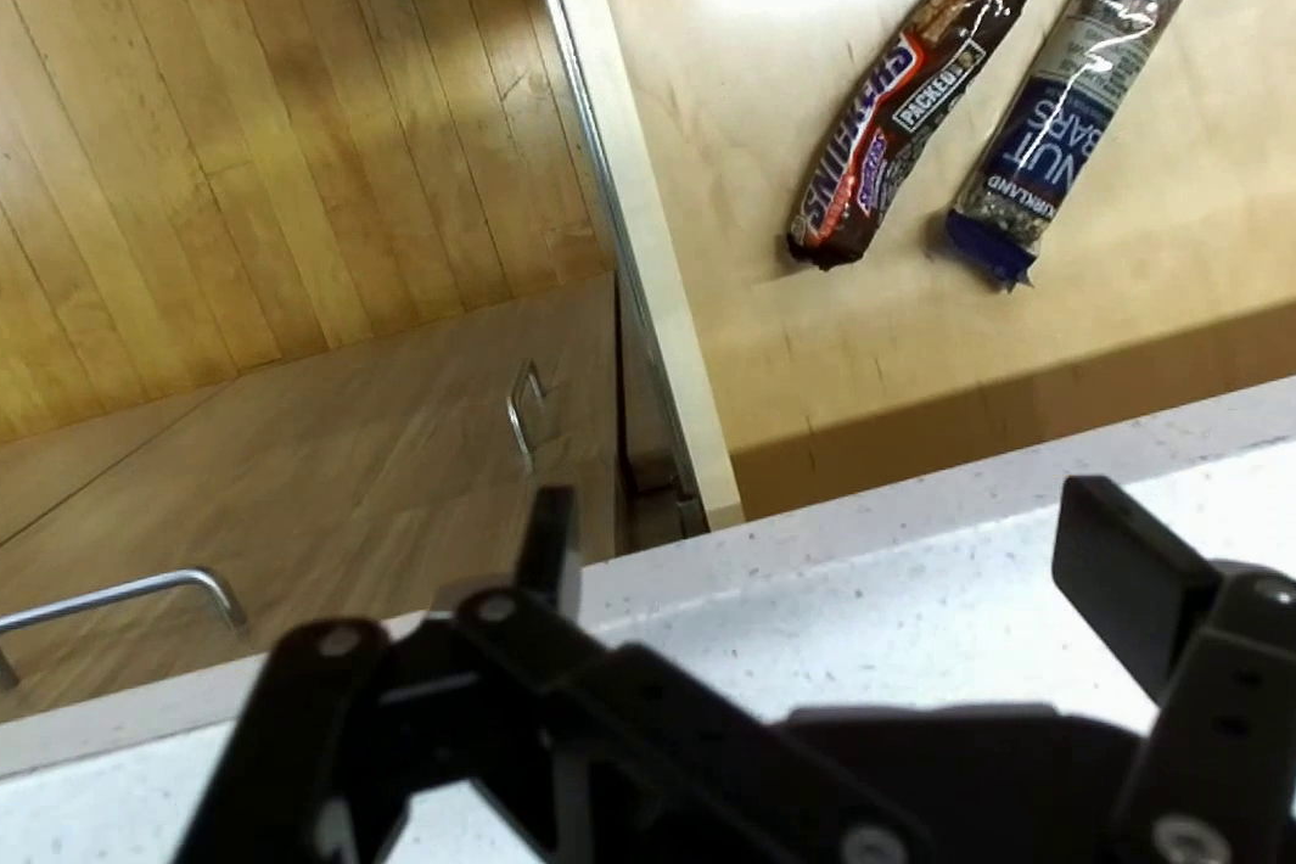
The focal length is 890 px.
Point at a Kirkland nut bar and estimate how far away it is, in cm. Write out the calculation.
Location: (1058, 135)
Edge pixels: (1016, 94), (1099, 140)
Apparent span = √((1099 - 1016)² + (140 - 94)²) = 95 px
True span ≈ 3.6 cm
Distance = focal length × true span / apparent span = 890 × 3.6 / 95 = 33.7 cm
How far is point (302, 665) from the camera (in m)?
0.104
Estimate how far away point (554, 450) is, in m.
0.497
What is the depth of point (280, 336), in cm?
105.4
